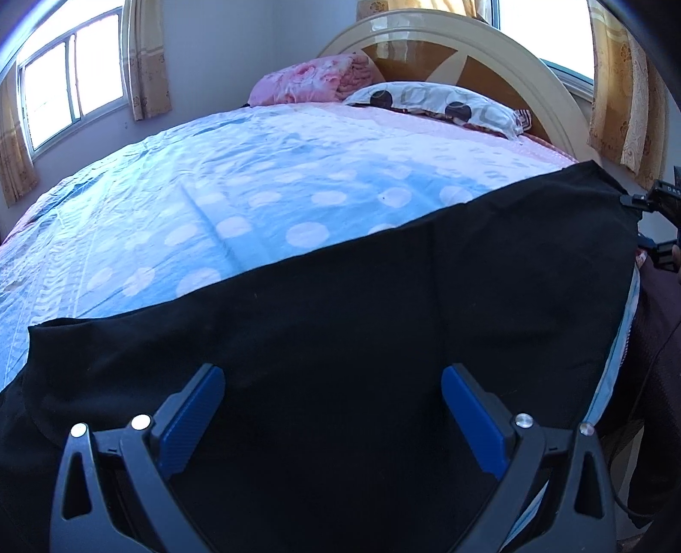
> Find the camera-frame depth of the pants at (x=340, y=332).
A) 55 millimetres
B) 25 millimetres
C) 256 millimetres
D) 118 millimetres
D)
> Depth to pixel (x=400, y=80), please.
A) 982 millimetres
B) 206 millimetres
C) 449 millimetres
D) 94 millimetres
A)
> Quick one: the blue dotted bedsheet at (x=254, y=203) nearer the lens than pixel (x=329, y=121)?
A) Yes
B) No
A)
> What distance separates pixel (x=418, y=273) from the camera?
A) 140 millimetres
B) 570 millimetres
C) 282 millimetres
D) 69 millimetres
A)
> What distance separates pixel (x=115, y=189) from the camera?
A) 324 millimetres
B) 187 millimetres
A)
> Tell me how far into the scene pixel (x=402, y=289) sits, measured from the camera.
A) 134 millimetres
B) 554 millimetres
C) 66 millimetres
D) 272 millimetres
A)
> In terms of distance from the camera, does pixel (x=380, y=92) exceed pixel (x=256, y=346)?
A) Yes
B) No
A)
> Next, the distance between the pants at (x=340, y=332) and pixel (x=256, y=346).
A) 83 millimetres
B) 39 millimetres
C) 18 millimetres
B)
